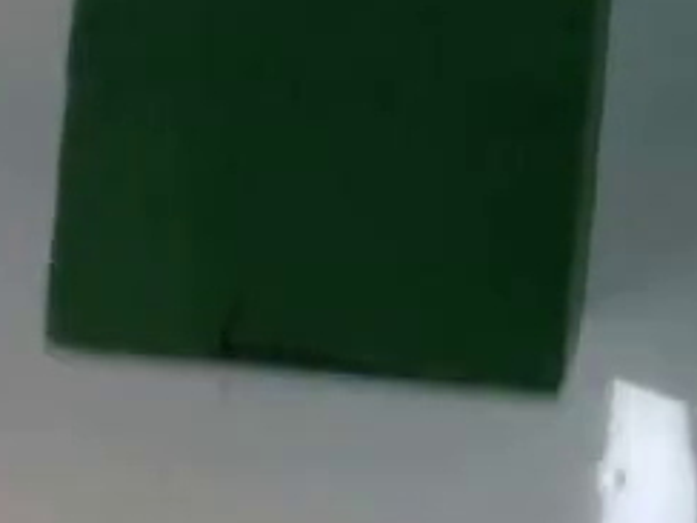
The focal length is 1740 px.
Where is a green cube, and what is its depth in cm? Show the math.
Pixel: (332, 118)
Endpoints: (71, 87), (594, 135)
Size in the image = sqrt((594 - 71)**2 + (135 - 87)**2) = 525 px
True size ~ 5.2 cm
Distance = focal length * true size / size in the image = 1740 * 5.2 / 525 = 17.2 cm
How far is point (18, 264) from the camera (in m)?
0.23
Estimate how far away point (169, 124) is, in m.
0.17
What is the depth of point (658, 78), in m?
0.22
